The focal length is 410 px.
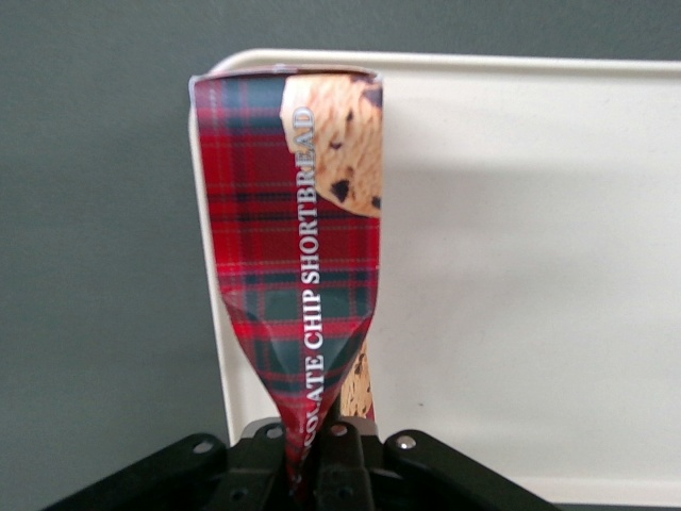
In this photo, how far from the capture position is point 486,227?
0.198 meters

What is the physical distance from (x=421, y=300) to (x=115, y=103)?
0.169 m

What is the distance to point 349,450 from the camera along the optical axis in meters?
0.106

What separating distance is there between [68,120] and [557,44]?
0.679 feet

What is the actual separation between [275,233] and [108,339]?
0.183 m

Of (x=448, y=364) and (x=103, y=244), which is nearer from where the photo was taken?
(x=103, y=244)

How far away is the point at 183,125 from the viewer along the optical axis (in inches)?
7.05

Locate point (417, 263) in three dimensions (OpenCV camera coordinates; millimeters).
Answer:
(37, 1, 206)

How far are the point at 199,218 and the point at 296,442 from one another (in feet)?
0.408

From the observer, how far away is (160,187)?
0.627 feet

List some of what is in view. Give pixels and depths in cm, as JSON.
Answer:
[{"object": "cream tray", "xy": [521, 277], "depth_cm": 20.9}, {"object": "red cookie box", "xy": [293, 257], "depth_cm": 9.8}]

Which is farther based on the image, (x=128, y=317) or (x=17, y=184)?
(x=128, y=317)

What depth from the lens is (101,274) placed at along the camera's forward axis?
8.33 inches

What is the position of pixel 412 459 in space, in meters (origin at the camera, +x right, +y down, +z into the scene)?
(0.017, 0.049, 0.101)

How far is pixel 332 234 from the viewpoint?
0.097 meters

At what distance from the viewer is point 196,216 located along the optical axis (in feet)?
0.646

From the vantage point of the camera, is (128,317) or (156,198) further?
(128,317)

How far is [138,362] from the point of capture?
0.236 metres
